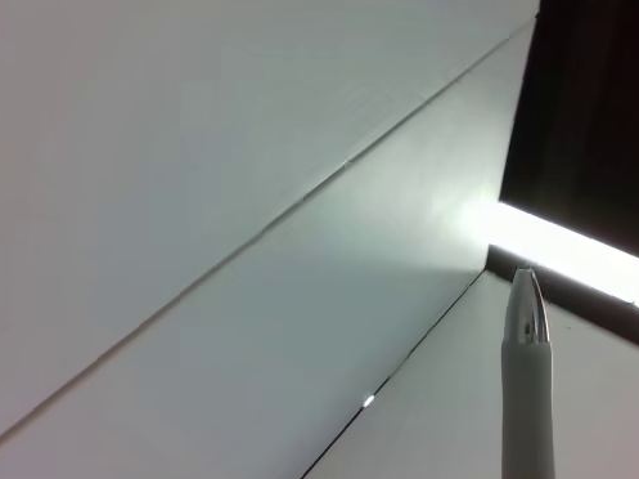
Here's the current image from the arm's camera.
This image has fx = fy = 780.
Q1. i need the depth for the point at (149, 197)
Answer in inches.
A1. 18.5 inches

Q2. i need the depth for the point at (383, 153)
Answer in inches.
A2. 27.9 inches

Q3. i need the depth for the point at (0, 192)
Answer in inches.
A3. 15.1 inches

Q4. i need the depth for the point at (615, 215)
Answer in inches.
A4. 124.6 inches

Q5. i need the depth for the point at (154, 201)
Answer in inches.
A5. 18.7 inches

